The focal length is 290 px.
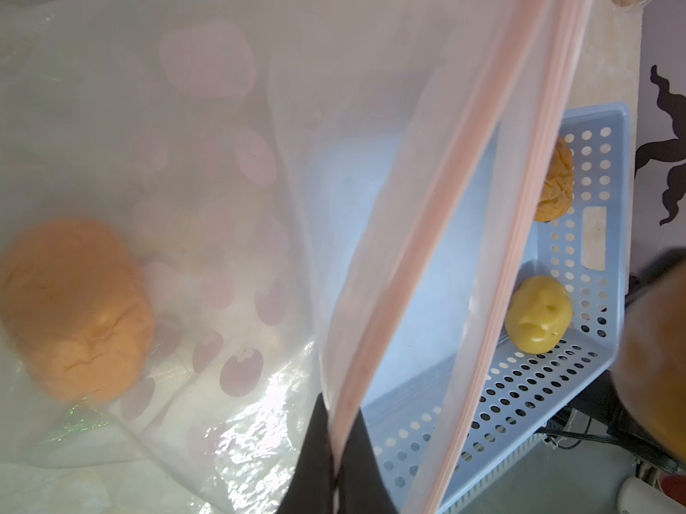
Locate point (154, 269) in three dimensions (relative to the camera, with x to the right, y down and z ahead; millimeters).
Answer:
(-122, 7, 181)

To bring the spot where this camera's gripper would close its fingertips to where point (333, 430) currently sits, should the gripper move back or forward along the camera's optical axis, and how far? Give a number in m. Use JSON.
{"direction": "back", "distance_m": 0.020}

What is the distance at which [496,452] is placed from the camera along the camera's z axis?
251 mm

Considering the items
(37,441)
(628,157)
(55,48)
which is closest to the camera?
(55,48)

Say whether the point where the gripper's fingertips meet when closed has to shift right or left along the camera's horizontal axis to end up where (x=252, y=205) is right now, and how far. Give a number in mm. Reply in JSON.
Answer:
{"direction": "left", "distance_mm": 62}

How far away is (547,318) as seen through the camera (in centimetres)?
31.8

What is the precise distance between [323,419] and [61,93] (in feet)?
0.680

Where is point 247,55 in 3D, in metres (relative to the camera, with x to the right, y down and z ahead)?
(-0.066, -0.130, 0.190)

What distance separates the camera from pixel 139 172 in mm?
171

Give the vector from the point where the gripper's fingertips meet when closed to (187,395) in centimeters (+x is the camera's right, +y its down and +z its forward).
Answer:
(-10.6, 4.4, 10.5)

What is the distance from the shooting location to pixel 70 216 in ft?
0.517

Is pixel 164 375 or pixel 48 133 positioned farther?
pixel 164 375

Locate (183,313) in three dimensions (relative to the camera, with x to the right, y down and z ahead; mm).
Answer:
(-109, 36, 193)

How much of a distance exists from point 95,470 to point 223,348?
0.100m

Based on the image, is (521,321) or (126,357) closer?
(126,357)

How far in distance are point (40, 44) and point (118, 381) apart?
0.588 feet

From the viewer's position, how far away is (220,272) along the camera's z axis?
20.1 centimetres

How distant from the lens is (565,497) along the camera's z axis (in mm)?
502

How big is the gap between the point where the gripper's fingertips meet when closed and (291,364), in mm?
149

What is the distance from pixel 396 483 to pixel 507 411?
122 mm

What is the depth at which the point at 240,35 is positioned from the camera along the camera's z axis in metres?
0.187

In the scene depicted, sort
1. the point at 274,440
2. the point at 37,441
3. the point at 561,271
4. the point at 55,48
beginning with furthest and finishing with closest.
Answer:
the point at 561,271 → the point at 274,440 → the point at 37,441 → the point at 55,48

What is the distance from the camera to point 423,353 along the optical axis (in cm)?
30.7

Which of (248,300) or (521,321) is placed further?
(521,321)

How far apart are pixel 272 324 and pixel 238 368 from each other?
0.039 meters

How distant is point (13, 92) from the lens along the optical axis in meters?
0.140

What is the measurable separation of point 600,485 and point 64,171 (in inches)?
34.28
